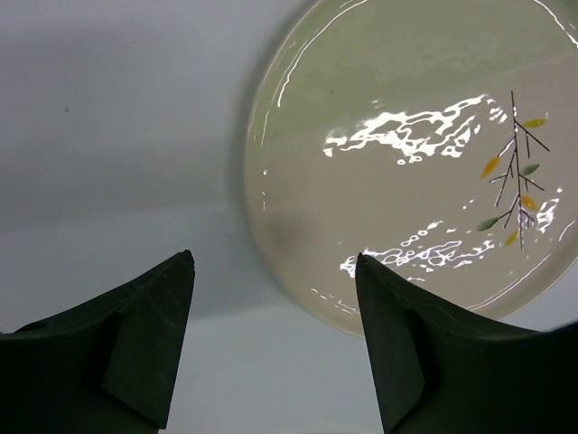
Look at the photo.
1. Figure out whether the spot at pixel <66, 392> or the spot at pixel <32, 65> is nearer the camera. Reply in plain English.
For the spot at pixel <32, 65> versus the spot at pixel <66, 392>, closer to the camera is the spot at pixel <66, 392>.
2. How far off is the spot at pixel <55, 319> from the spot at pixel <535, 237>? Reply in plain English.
Going straight from the spot at pixel <535, 237> to the spot at pixel <55, 319> covers 0.243 meters.
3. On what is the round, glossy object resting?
It is resting on a plain, pale grey surface.
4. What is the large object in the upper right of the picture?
It is a glossy plate decorated with a leafy branch.
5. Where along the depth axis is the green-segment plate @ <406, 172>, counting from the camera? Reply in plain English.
The green-segment plate @ <406, 172> lies at roughly 0.192 meters from the camera.
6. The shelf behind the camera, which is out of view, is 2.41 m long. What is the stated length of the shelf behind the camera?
2.41 m
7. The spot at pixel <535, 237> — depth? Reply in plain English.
From where the picture was taken, the spot at pixel <535, 237> is about 0.214 meters away.
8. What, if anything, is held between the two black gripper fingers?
The gripper is not holding anything.
